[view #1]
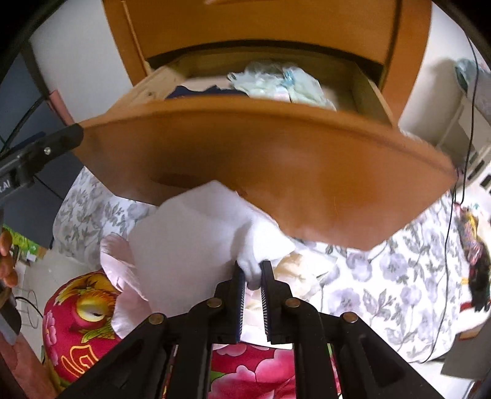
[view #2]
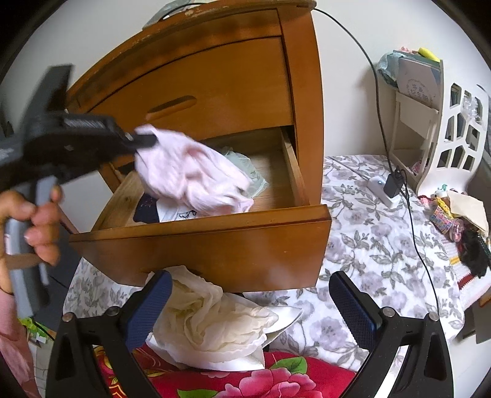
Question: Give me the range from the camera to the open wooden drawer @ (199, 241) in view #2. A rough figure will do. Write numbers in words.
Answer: seventeen centimetres

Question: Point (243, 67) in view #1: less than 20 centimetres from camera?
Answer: no

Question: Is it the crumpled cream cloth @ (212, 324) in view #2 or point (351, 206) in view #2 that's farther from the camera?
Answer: point (351, 206) in view #2

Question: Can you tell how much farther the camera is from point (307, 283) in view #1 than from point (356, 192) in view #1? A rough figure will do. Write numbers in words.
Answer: seven centimetres

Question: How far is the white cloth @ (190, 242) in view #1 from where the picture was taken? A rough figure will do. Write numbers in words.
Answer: thirteen centimetres

